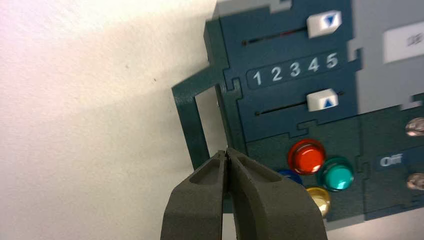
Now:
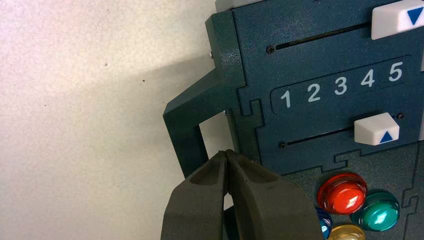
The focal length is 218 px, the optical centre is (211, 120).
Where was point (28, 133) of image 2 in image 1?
[59, 121]
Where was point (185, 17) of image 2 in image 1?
[188, 32]
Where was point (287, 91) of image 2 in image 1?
[257, 72]
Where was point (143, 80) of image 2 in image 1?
[154, 79]
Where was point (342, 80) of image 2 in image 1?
[295, 65]
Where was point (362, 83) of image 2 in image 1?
[309, 68]
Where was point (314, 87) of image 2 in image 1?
[276, 70]
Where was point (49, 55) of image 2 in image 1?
[85, 58]
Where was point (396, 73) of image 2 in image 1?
[332, 61]
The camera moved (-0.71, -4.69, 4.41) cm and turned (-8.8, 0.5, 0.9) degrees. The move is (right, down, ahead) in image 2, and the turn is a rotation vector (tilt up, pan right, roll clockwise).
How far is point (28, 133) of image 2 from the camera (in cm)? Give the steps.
Match in image 1: (59, 121)
Lens distortion: small
Corrected for the turn = (59, 121) rotated by (8.8, -0.5, -0.9) degrees = (54, 90)
Parallax in y = 90 - 133 = -43 px
Pixels from centre = 90 - 120 = -30 px
Depth = (focal length * move down - pixels from centre * move ahead) / parallax = (218 * (-4.69) - (-30) * 4.41) / (-43) = (-1022.42 - (-132.3)) / (-43) = -890.12 / (-43) = 20.7 cm
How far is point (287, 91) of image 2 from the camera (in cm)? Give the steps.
Match in image 1: (257, 72)
Lens distortion: small
Corrected for the turn = (257, 72) rotated by (8.8, -0.5, -0.9) degrees = (256, 35)
Parallax in y = 35 - 91 = -56 px
Pixels from centre = 35 - 120 = -85 px
Depth = (focal length * move down - pixels from centre * move ahead) / parallax = (218 * (-4.69) - (-85) * 4.41) / (-56) = (-1022.42 - (-374.85)) / (-56) = -647.57 / (-56) = 11.6 cm
